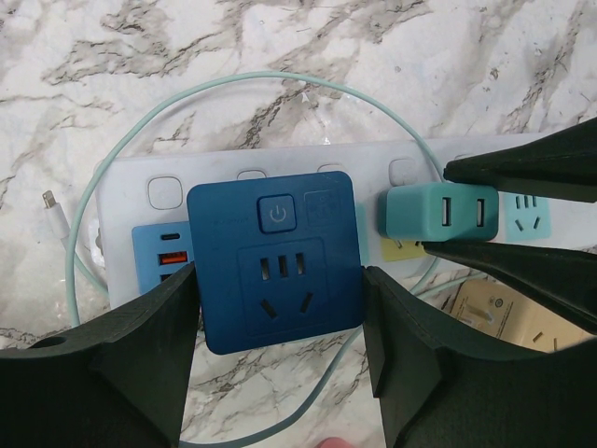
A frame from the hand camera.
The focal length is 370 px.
[request] How far does the dark blue cube adapter at 277,260 lie from the point of view of this shot (cm)? Roughly is fine. Number only.
[reply] 13
[request] What is the direct line distance between the dark blue cube adapter at 277,260 and the socket at 224,161 (cm)? Roughly is fine. Number only.
[reply] 7
[request] The point at 405,93 to the teal two-port plug at 437,215, how far (cm)? Roughly is fine. Number only.
[reply] 11
[request] which one is more distant the teal two-port plug at 437,215 or the point at 14,273
[reply] point at 14,273
